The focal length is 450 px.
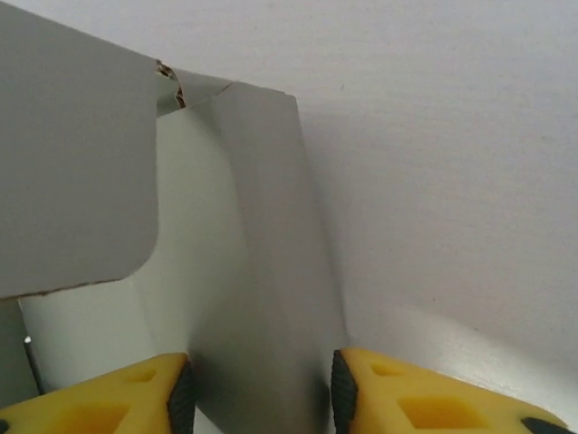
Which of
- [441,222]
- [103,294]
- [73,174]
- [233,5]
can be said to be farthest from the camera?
[103,294]

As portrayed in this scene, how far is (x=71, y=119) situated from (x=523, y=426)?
2.98 inches

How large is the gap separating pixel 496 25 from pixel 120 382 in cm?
10.2

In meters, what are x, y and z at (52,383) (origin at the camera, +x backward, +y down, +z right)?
(-0.188, 0.072, -0.102)

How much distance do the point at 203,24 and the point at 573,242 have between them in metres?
0.113

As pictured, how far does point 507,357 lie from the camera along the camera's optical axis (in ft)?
0.340

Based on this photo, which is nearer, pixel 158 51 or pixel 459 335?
pixel 459 335

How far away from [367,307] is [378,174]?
3.5 cm

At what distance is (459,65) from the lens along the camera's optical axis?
0.101m

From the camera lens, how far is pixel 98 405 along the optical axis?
7.0cm

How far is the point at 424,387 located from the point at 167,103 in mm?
72

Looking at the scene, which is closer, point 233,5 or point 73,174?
point 73,174

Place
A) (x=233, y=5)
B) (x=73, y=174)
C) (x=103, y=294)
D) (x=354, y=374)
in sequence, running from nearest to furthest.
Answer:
(x=73, y=174) < (x=354, y=374) < (x=233, y=5) < (x=103, y=294)

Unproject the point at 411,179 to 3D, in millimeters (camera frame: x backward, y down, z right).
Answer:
(-109, -9, 29)

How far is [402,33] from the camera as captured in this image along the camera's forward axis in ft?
0.348

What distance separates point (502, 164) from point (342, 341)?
0.187 feet

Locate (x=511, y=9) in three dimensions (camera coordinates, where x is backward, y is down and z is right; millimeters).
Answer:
(-94, -43, 46)

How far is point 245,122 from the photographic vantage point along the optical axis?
97 mm

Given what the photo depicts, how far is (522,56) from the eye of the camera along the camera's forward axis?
0.095m

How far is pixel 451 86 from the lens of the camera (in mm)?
102

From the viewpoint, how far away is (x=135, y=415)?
0.066 metres

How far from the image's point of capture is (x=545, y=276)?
0.322ft
